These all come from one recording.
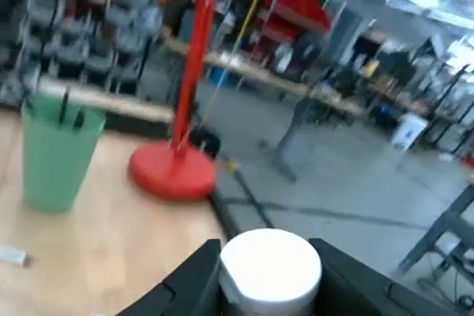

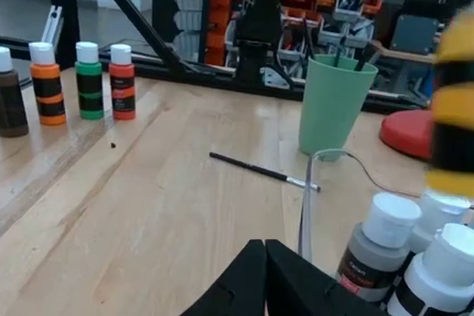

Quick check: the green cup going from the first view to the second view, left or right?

right

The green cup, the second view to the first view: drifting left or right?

left

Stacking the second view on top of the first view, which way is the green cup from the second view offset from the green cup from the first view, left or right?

right

